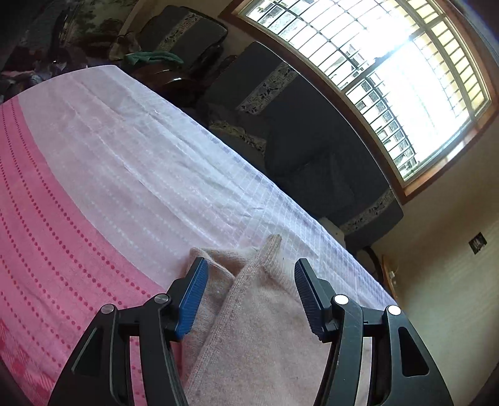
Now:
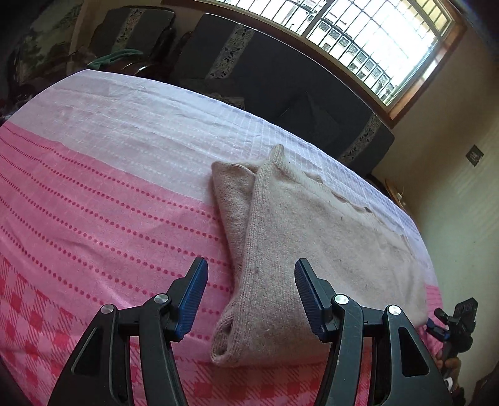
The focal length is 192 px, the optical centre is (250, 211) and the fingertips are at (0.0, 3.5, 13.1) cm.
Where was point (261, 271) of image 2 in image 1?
[203, 394]
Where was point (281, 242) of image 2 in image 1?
[236, 364]
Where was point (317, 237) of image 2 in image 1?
[281, 354]
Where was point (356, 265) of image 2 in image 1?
[313, 381]
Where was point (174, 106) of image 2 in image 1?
[180, 148]
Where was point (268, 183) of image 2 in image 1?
[244, 295]
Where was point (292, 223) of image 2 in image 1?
[256, 342]
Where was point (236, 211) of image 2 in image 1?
[198, 323]
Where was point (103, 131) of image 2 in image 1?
[90, 162]
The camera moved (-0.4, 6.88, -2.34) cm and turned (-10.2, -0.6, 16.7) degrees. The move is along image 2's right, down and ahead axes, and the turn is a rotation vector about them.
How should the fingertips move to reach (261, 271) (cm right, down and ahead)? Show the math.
Same point in image 1: (203, 394)
Lens distortion: too large to triangulate
Depth by eye ≈ 12.9 cm
Right of the camera ≈ 0.8 cm
Down from the camera ≈ 4.2 cm
From the fingertips = (right, down, depth) - fingertips = (0.8, 4.2, 12.9) - (0.0, 3.5, 13.1) = (0.8, 0.7, -0.2) cm
Would closing now pinch that exact spot? yes
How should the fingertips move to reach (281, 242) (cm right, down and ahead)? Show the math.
Same point in image 1: (236, 364)
Lens distortion: too large to triangulate
Depth by eye ≈ 15.7 cm
Right of the camera = (x - centre x) · depth / focal length = (281 - 250) · 15.7 / 192 = 2.5 cm
Down from the camera = (y - centre y) · depth / focal length = (242 - 211) · 15.7 / 192 = 2.5 cm
From the fingertips = (right, down, depth) - fingertips = (2.5, 2.5, 15.7) - (0.0, 3.5, 13.1) = (2.5, -1.0, 2.6) cm
Would closing now pinch that exact spot? no
